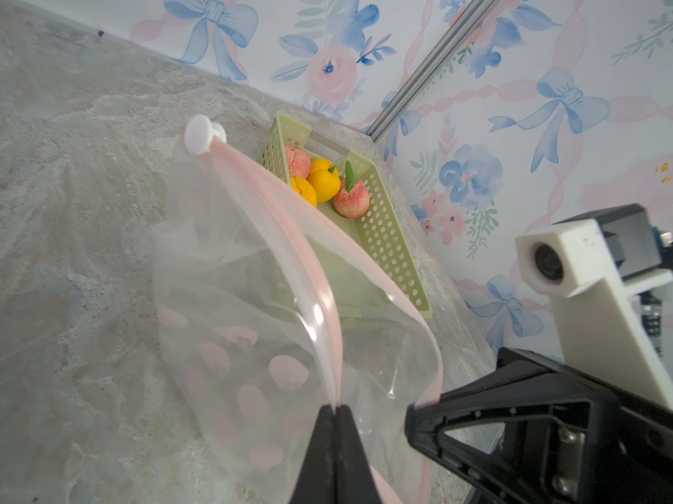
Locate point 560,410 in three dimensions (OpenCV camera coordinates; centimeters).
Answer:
(10.2, 6.8, 12.8)

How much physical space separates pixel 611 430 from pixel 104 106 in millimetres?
501

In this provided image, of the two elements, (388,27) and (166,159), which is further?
(388,27)

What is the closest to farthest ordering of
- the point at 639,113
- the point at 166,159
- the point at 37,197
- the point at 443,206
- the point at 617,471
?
the point at 617,471, the point at 37,197, the point at 166,159, the point at 639,113, the point at 443,206

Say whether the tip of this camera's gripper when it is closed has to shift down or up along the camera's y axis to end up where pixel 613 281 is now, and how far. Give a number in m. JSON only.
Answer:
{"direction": "up", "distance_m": 0.039}

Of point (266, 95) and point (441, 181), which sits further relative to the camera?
point (441, 181)

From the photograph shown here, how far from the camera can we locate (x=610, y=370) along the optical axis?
0.140 metres

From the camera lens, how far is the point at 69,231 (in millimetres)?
249

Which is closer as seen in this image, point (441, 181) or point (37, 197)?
point (37, 197)

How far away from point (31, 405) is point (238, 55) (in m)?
0.546

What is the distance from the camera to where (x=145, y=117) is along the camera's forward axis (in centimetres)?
36.1

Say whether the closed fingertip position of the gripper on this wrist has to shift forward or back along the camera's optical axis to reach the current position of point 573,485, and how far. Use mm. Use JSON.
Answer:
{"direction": "forward", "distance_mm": 28}

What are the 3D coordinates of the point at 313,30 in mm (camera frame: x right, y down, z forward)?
(-43, -398, 546)

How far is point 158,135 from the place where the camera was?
36.0 cm

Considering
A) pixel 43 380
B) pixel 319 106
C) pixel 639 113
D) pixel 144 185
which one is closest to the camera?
pixel 43 380

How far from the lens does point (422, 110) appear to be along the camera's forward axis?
0.774 metres

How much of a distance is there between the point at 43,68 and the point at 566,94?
830 millimetres

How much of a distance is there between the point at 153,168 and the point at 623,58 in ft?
2.599

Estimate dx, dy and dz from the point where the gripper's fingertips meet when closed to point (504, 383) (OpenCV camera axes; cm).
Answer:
(8.8, 1.3, 5.3)

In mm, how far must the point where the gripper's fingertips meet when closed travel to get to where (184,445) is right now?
203

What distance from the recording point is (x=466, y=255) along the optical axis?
28.16 inches

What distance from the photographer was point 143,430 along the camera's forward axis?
215mm

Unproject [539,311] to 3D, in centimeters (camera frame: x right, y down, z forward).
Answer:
(44.6, 12.3, 61.9)

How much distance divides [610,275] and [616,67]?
2.110 feet

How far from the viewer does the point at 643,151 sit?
0.505 m

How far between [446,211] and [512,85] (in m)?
0.290

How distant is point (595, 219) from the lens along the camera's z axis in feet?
0.433
